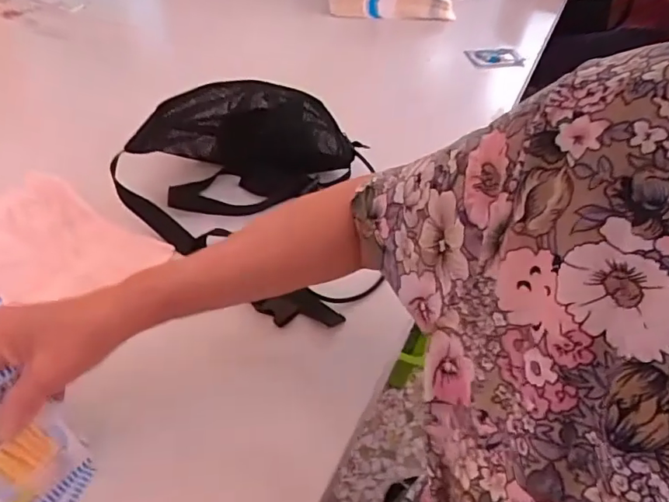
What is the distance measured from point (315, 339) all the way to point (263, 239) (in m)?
0.140

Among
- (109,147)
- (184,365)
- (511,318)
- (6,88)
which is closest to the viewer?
(511,318)

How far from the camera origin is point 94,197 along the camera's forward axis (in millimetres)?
1241

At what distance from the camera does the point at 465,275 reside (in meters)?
0.305

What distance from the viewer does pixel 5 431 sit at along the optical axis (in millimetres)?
352

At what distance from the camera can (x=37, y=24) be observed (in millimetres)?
1054

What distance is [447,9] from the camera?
1.081 m

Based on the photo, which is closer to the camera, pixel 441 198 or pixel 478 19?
pixel 441 198

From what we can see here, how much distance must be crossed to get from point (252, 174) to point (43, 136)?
28.85 inches

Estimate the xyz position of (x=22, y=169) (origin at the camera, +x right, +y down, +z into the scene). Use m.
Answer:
(-0.696, -0.181, 1.148)

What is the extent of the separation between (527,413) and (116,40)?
1.192 metres

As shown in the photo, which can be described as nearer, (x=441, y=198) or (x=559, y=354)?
(x=559, y=354)

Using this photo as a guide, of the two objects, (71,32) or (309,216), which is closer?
(309,216)

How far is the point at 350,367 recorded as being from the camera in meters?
0.489

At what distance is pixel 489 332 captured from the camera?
272 mm

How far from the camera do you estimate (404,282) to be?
355 mm

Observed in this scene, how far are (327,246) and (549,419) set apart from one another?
0.728 ft

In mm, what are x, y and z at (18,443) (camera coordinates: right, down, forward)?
(-223, 136, 364)

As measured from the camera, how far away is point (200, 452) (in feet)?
1.492

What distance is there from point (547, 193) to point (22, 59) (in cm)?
116.4

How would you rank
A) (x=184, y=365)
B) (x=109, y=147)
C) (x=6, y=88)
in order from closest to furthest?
(x=184, y=365) → (x=6, y=88) → (x=109, y=147)

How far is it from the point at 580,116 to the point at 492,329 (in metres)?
0.113

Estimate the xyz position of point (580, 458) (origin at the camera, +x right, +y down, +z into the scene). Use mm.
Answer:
(112, 94, 234)
